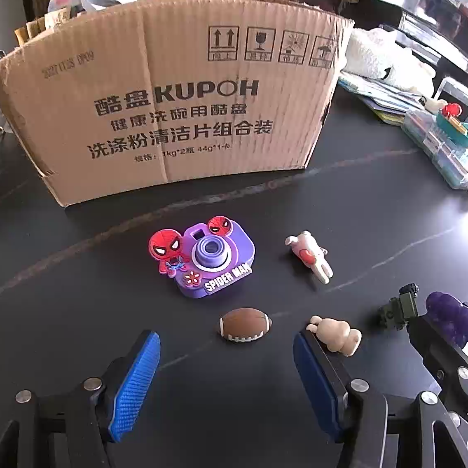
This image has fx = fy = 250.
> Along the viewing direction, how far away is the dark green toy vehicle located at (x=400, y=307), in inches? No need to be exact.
5 inches
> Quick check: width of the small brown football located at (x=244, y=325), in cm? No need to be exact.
2 centimetres
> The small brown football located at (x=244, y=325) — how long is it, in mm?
30 millimetres
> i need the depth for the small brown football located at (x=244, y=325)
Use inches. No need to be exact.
6 inches
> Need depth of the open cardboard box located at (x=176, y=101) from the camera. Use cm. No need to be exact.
13 centimetres
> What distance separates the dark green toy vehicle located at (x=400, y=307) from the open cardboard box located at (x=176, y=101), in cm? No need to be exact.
20 centimetres
